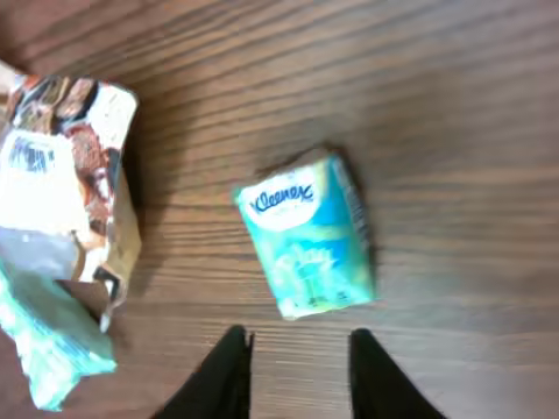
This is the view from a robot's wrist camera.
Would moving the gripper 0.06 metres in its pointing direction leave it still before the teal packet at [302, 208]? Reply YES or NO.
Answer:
YES
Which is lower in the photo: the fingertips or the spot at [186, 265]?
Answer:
the fingertips
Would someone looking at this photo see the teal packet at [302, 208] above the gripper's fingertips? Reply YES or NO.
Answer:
YES
